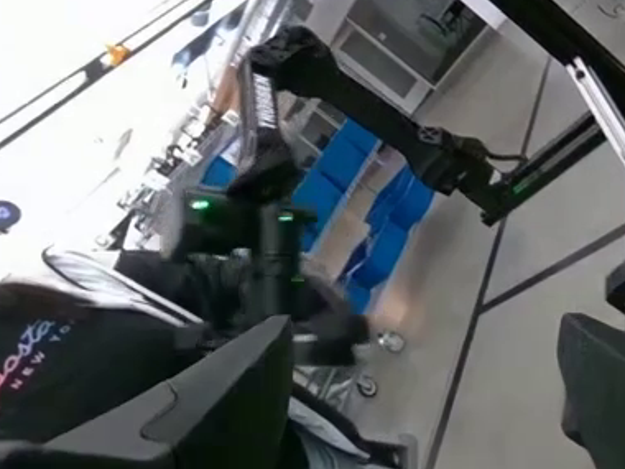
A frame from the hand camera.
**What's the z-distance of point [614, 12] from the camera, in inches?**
86.0 inches

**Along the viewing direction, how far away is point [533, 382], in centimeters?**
175.2 centimeters

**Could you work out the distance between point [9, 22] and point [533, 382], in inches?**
116.9 inches

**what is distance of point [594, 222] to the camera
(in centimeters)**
204.1 centimeters

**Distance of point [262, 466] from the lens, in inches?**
3.4 inches

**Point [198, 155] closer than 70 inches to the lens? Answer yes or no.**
no

